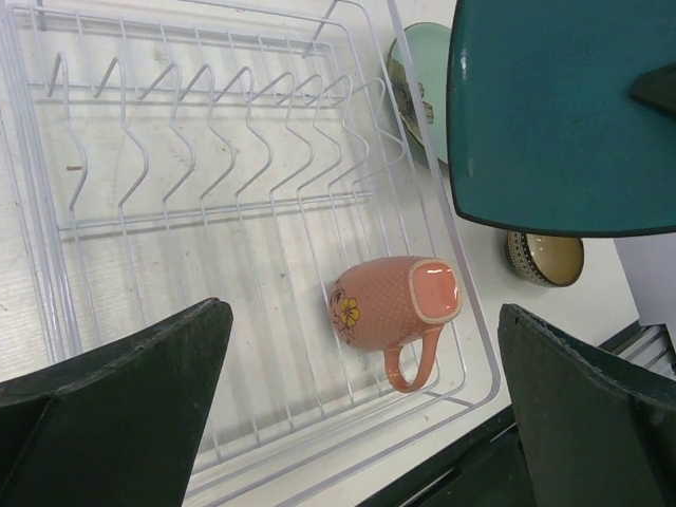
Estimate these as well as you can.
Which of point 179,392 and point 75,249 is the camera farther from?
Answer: It's point 75,249.
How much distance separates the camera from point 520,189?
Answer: It's 30.4 cm away.
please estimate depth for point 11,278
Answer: About 33.6 cm.
